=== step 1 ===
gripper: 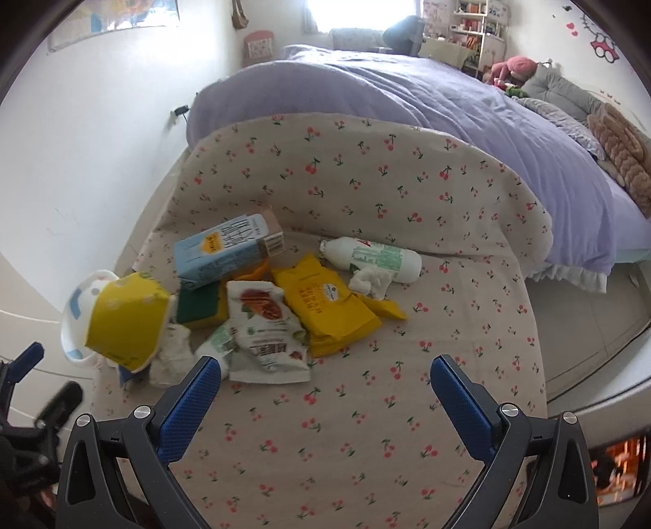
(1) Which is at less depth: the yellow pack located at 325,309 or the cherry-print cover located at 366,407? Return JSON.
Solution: {"value": "cherry-print cover"}
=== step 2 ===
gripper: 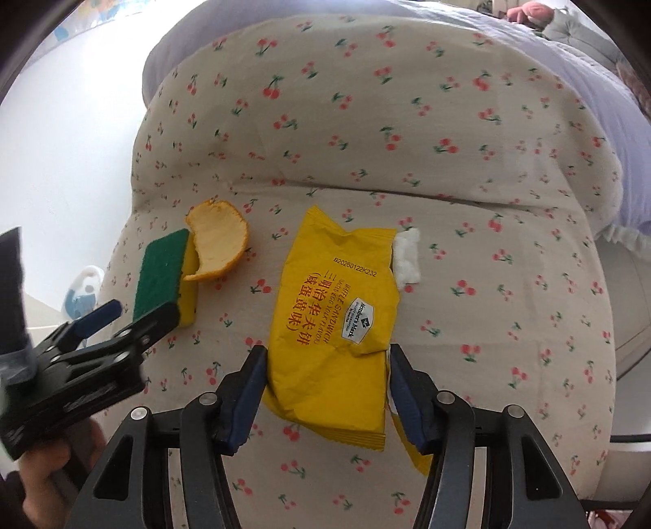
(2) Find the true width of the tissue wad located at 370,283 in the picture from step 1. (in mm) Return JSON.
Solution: {"value_mm": 39}
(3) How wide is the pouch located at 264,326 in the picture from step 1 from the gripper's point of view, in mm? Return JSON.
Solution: {"value_mm": 65}
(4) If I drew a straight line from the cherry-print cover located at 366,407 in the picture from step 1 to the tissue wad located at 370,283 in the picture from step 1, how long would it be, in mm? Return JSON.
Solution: {"value_mm": 127}
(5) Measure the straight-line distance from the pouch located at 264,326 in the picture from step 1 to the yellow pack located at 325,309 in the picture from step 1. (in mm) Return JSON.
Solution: {"value_mm": 64}
